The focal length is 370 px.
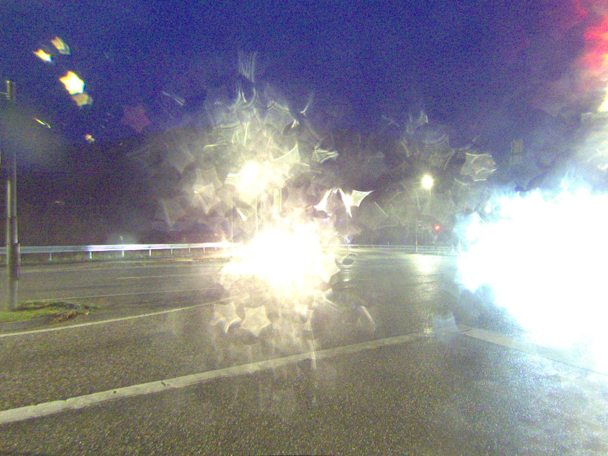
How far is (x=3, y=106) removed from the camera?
5.80 m

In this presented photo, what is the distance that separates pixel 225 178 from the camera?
63.1 feet

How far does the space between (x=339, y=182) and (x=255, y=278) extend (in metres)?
15.8

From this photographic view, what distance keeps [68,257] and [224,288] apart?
44.7ft

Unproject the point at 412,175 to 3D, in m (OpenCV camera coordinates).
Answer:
(10.03, -4.66, 34.90)

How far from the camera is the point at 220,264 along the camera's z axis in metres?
14.7

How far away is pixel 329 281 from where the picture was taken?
1022cm

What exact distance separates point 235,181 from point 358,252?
33.4ft

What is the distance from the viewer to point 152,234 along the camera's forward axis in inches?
1302

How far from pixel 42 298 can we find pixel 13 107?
3231 millimetres

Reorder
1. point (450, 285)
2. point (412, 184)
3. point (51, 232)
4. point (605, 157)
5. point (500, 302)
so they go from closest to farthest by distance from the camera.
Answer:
point (500, 302) → point (450, 285) → point (605, 157) → point (51, 232) → point (412, 184)

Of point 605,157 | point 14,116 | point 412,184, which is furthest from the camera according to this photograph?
point 412,184

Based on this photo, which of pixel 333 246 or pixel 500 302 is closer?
pixel 500 302

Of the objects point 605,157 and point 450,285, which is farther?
point 605,157

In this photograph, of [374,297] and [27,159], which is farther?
[374,297]

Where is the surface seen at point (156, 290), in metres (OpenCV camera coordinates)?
(-3.32, 1.36, 8.35)

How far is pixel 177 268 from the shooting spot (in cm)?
1309

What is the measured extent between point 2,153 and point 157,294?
3748mm

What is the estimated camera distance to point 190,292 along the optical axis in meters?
8.33

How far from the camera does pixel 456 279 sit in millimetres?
10945

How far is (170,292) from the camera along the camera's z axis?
323 inches

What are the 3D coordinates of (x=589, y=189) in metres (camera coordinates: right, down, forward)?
(12.98, -1.66, 17.33)

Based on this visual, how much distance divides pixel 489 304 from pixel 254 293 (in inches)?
194
